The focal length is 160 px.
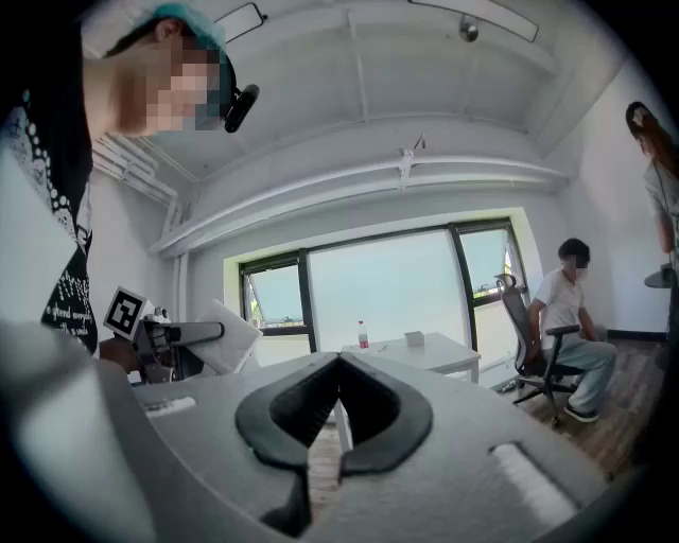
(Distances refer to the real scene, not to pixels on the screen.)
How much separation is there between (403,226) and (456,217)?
58.4cm

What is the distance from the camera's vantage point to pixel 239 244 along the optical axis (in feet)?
5.388

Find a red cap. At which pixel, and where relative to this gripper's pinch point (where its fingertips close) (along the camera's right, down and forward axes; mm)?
(361, 321), offset (150, 299, 1000)

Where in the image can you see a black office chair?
(521, 339)

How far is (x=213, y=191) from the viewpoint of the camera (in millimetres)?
1706

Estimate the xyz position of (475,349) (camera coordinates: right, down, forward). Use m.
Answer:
(1.395, 0.800, 1.281)

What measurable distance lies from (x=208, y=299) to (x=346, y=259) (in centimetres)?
173.5

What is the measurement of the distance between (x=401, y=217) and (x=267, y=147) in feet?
6.271

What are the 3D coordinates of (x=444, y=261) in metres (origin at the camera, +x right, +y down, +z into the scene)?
(1.127, -0.119, 1.584)

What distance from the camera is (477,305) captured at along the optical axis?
4.467ft

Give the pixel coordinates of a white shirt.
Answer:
(568, 307)

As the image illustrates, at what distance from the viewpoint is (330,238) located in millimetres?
1592

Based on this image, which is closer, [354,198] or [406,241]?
[354,198]

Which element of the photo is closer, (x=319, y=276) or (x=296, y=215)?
(x=296, y=215)

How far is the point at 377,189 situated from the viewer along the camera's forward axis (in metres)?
1.217

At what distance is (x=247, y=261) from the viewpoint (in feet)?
6.129

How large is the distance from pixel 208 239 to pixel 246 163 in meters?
1.104

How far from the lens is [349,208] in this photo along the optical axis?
1.468 meters

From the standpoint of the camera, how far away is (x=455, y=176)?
3.504 ft
